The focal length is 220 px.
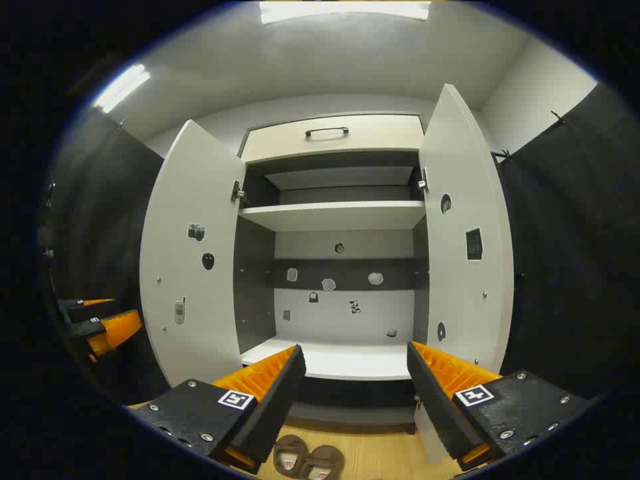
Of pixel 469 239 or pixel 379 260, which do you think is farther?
pixel 379 260

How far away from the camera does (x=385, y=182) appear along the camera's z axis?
67.6 cm

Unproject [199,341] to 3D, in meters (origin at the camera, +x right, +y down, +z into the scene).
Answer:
(-0.268, 0.236, 0.351)

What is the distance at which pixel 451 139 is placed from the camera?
0.26 m

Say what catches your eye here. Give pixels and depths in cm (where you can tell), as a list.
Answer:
- shoe cabinet [335,137]: 51.5 cm
- bottom shelf [338,363]: 48.4 cm
- wooden floor [379,454]

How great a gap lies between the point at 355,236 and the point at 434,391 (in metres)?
0.68

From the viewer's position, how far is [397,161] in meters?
0.53

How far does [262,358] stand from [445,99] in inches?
31.45

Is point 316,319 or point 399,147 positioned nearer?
point 399,147

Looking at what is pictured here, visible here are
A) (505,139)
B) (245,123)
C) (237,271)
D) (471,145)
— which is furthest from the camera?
(245,123)

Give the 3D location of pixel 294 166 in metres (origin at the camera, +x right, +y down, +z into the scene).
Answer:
(-0.082, -0.247, 0.599)

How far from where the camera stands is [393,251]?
693 mm

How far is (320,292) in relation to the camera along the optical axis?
0.73m

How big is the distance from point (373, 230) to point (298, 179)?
1.073 ft

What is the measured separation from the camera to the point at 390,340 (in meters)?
0.64

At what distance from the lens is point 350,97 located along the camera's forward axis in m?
1.65

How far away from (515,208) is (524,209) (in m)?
0.06

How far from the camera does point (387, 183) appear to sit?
2.231 feet
